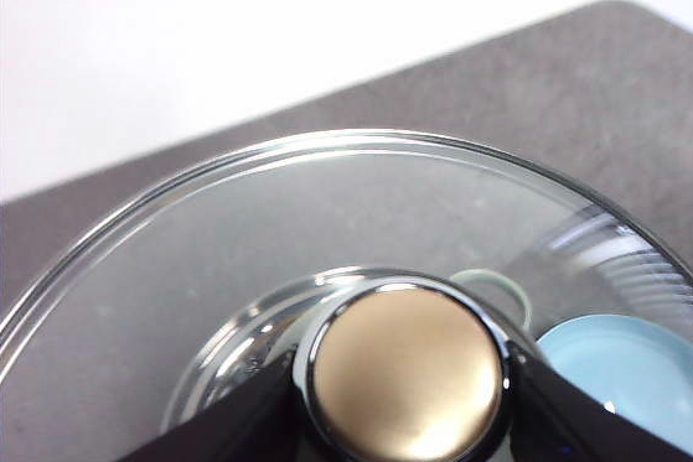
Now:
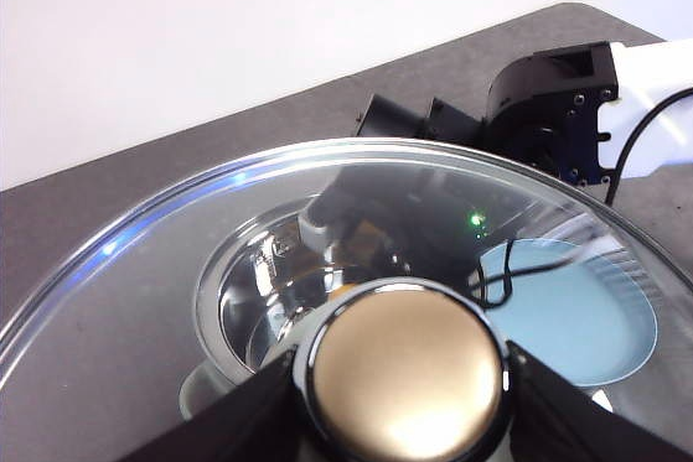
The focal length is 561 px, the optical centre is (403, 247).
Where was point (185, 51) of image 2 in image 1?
[165, 53]
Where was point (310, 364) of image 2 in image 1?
moved
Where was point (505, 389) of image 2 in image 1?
moved
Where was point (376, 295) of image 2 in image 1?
moved
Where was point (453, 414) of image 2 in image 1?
moved
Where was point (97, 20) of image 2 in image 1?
[50, 15]
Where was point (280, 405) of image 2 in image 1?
on the gripper
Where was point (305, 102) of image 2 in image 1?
[311, 114]
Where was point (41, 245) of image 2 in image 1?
out of view
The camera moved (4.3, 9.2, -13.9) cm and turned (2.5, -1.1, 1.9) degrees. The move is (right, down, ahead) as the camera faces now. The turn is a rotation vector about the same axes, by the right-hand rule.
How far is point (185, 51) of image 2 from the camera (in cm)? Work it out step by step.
Same point in image 1: (165, 53)
Lens distortion: small
Corrected for the turn = (165, 53) rotated by (-2.5, 1.1, -1.9) degrees = (175, 89)
Shift in y = 89 - 51 = 38 px
Pixels from centre = 89 - 247 = -158 px
Depth = (focal length · move down - pixels from centre · move ahead) / shift = (561 · 9.2 - (-158) · (-13.9)) / 38 = (5161.2 - 2196.2) / 38 = 2965 / 38 = 78.0 cm
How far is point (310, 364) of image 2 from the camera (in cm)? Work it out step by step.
Same point in image 1: it moved, so can't triangulate
Depth by eye ≈ 10.8 cm
